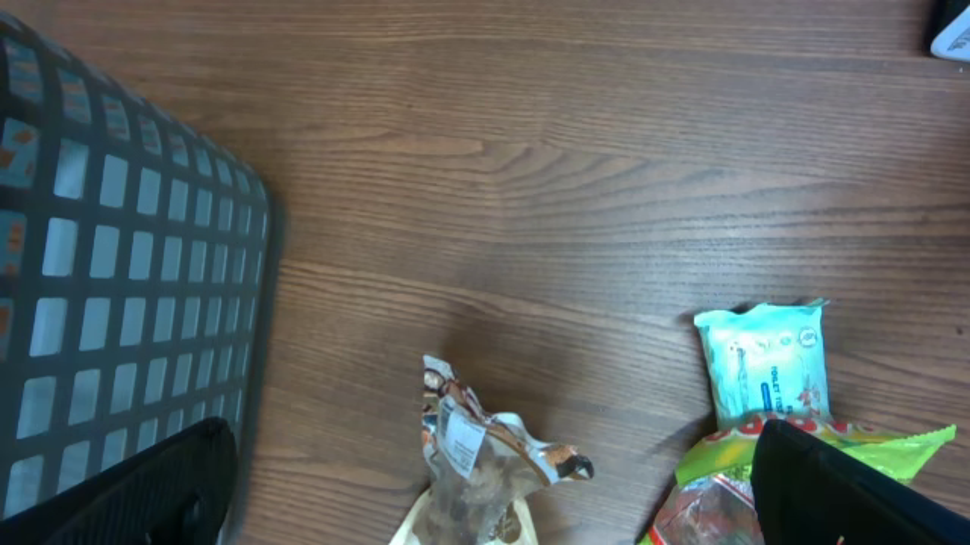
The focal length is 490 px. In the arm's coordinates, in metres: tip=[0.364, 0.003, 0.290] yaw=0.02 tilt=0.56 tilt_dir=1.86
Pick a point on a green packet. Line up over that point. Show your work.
Green packet: at (894, 453)
Going straight down, the gripper lands at: (547, 349)
Error right in the picture ≈ 0.192 m
Error up in the picture ≈ -0.047 m
Picture right, in the arm's axes = (cos(yaw), sin(yaw)) = (cos(0.02), sin(0.02)) = (1.000, 0.020)
Picture up, in the arm's axes = (-sin(yaw), cos(yaw)) = (-0.020, 1.000)
Move = error right * picture right + error up * picture up = 0.192 * (1.000, 0.020) + (-0.047) * (-0.020, 1.000) = (0.193, -0.043) m
Target = tip + move = (0.364, 0.003) + (0.193, -0.043) = (0.557, -0.040) m
Distance to move = sqrt(0.193^2 + (-0.043)^2) = 0.198 m
Lined up already (within 0.02 m)? 0.198 >= 0.02, so no
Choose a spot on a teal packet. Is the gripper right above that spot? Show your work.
Teal packet: at (763, 342)
Going straight down, the gripper lands at: (547, 349)
Error right in the picture ≈ 0.144 m
Error up in the picture ≈ 0.009 m
Picture right, in the arm's axes = (cos(yaw), sin(yaw)) = (cos(0.02), sin(0.02)) = (1.000, 0.020)
Picture up, in the arm's axes = (-sin(yaw), cos(yaw)) = (-0.020, 1.000)
Move = error right * picture right + error up * picture up = 0.144 * (1.000, 0.020) + 0.009 * (-0.020, 1.000) = (0.144, 0.012) m
Target = tip + move = (0.364, 0.003) + (0.144, 0.012) = (0.508, 0.015) m
Distance to move = sqrt(0.144^2 + 0.012^2) = 0.144 m
Lined up (within 0.02 m)? 0.144 >= 0.02, so no
